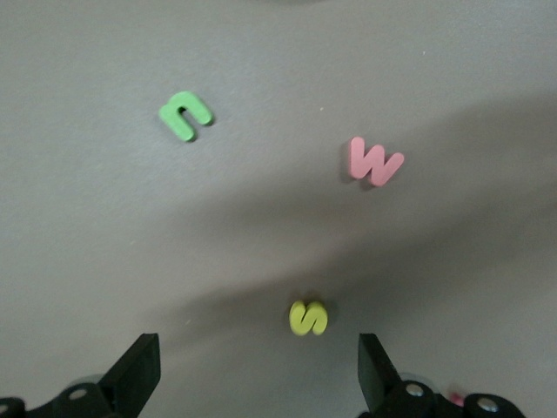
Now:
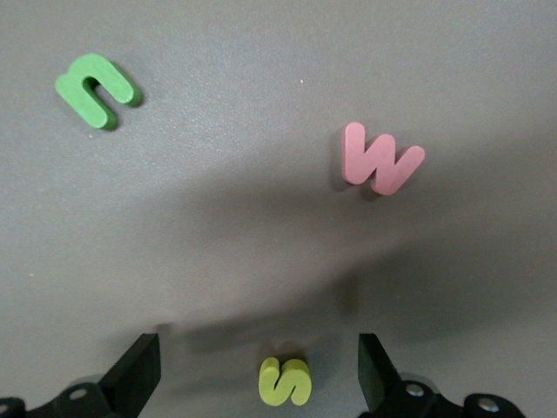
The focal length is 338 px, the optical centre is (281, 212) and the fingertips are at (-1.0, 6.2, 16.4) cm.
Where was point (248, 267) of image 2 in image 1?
[280, 239]
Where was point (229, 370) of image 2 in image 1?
[268, 310]
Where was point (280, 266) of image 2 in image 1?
[303, 238]
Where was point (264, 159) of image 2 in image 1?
[294, 162]
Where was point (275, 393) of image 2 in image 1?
[301, 325]
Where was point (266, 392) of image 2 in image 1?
[295, 325]
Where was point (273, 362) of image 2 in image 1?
[300, 304]
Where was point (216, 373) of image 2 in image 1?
[258, 312]
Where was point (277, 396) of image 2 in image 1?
[303, 328]
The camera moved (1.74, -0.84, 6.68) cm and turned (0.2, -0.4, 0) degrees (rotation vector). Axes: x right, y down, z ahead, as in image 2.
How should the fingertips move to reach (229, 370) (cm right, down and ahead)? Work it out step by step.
In image 1: (268, 310)
Lens distortion: small
With the camera's turn undone = (268, 310) rotated by (-0.2, 0.4, 0) degrees = (270, 311)
Shift in y = 311 - 370 = -59 px
Pixels from centre = 311 - 212 = 99 px
Depth = (focal length × move down - pixels from centre × move ahead) / shift = (338 × (-0.84) - 99 × 6.68) / (-59) = (-283.92 - 661.32) / (-59) = -945.24 / (-59) = 16.0 cm
Right of the camera = (x - centre x) × depth / focal length = (229 - 281) × 16.0 / 338 = -2.5 cm
Down from the camera = (y - centre y) × depth / focal length = (370 - 212) × 16.0 / 338 = 7.5 cm
From the fingertips = (right, down, depth) - fingertips = (-2.5, 7.5, 16.0) - (-1.0, 6.2, 16.4) = (-1.5, 1.3, -0.4) cm
Between the fingers? maybe
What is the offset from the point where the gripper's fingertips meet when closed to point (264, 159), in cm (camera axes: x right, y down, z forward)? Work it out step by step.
In image 1: (294, 162)
Lens distortion: small
With the camera's turn undone = (294, 162) rotated by (-0.2, 0.4, 0) degrees = (296, 163)
Shift in x = 296 - 264 = 32 px
Pixels from centre = 296 - 281 = 15 px
Depth = (focal length × move right - pixels from centre × move ahead) / shift = (338 × 1.74 - 15 × 6.68) / 32 = (588.12 - 100.2) / 32 = 487.92 / 32 = 15.2 cm
Right of the camera = (x - centre x) × depth / focal length = (264 - 281) × 15.2 / 338 = -0.8 cm
Down from the camera = (y - centre y) × depth / focal length = (159 - 212) × 15.2 / 338 = -2.4 cm
From the fingertips = (right, down, depth) - fingertips = (-0.8, -2.4, 15.2) - (-1.0, 6.2, 16.4) = (0.2, -8.6, -1.2) cm
Between the fingers? no
